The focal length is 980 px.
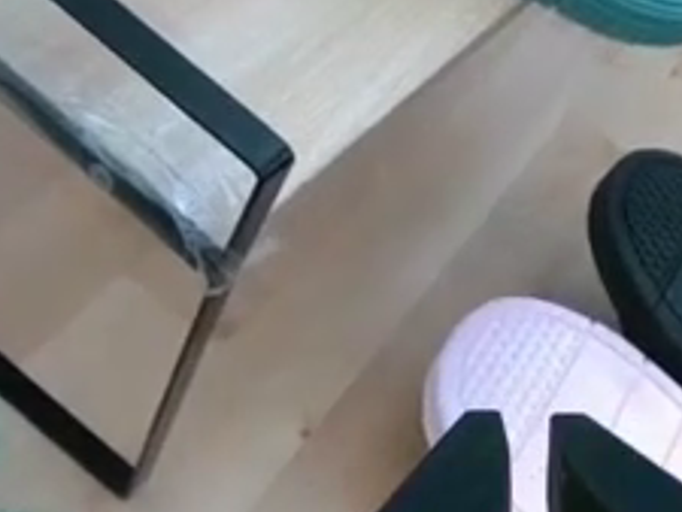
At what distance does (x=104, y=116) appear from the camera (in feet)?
0.774

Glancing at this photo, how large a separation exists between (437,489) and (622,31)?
259 mm

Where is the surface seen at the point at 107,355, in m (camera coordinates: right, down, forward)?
(-0.083, 0.037, 0.367)

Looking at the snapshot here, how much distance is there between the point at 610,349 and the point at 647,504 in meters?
0.298

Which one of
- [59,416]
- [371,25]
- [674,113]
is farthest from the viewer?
[674,113]

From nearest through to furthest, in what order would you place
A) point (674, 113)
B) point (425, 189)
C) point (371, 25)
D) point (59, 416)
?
point (371, 25), point (59, 416), point (425, 189), point (674, 113)

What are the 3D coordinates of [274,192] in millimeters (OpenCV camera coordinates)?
(-13, -13, 212)

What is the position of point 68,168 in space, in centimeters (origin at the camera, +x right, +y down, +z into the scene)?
(-10.6, -3.4, 40.3)

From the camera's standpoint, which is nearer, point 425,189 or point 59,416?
point 59,416

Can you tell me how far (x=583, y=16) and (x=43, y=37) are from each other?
0.164 meters

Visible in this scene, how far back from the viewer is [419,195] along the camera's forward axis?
17.98 inches

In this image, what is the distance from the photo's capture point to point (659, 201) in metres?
0.403

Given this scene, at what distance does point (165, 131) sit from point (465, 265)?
9.05 inches

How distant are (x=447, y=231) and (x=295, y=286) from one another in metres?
0.082

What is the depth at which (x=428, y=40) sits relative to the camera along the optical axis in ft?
0.937

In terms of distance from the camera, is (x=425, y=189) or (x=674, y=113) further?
(x=674, y=113)

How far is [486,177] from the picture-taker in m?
0.476

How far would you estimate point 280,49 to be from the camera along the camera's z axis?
0.265 meters

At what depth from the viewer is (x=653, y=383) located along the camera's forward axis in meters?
0.360

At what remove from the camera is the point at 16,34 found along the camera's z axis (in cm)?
24.0

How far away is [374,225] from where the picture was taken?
439 millimetres

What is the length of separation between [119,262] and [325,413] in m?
0.098

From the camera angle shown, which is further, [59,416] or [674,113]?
[674,113]
